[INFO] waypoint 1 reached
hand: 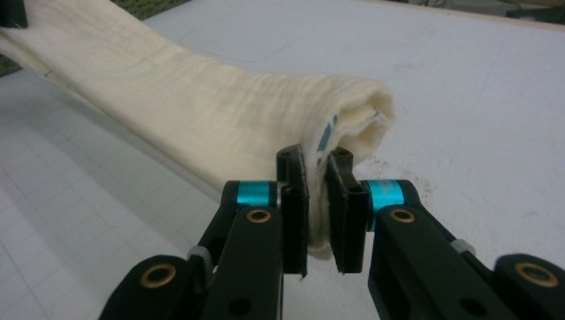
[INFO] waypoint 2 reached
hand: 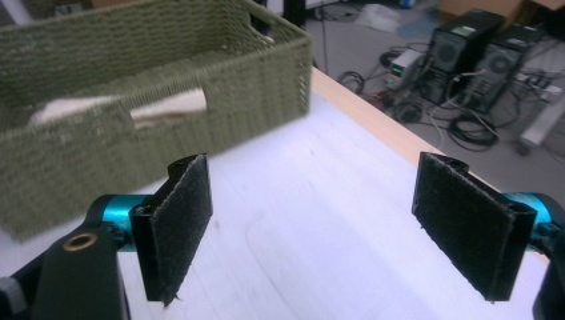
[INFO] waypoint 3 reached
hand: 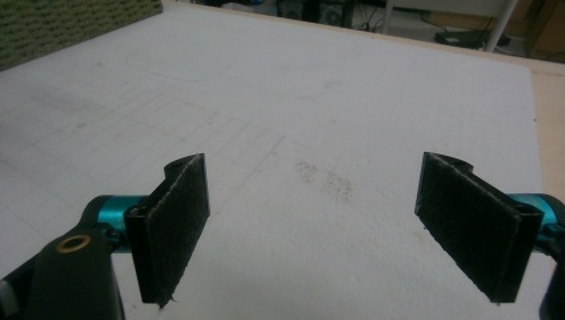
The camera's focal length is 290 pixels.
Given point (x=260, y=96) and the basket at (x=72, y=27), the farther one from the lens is the basket at (x=72, y=27).
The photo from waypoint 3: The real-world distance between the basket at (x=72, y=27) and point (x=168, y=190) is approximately 49 cm.
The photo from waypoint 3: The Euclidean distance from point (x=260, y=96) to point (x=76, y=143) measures 18 cm.
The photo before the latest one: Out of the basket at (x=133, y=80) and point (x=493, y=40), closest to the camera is the basket at (x=133, y=80).
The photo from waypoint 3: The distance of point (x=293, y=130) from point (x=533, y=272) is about 19 cm.
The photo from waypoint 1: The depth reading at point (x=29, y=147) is 25 cm.
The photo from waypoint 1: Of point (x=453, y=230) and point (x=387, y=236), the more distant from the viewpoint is point (x=453, y=230).
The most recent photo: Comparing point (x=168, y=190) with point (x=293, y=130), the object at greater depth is point (x=293, y=130).
